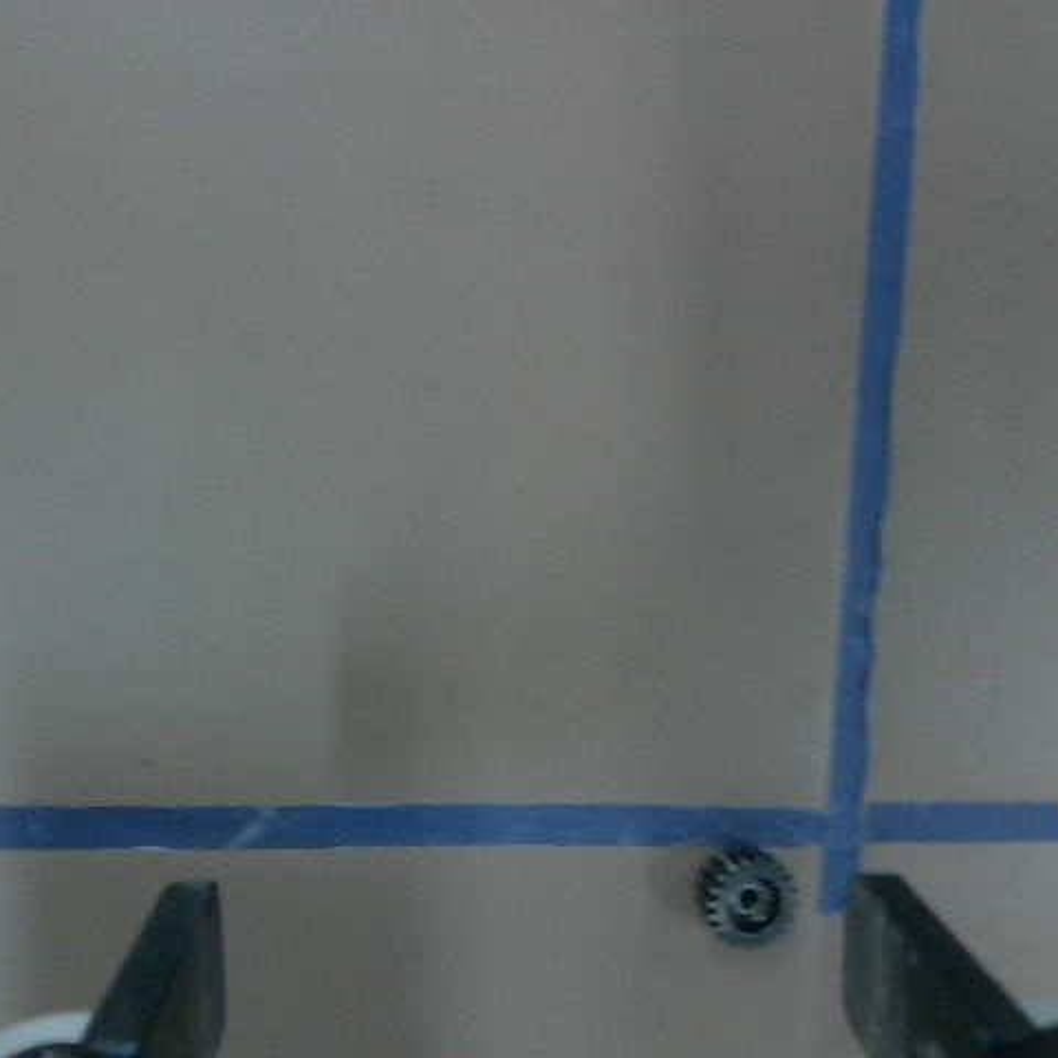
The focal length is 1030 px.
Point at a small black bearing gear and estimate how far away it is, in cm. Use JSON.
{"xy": [746, 891], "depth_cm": 25.1}
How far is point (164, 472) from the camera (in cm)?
22.9
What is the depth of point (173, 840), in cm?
23.8
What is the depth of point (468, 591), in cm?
23.7
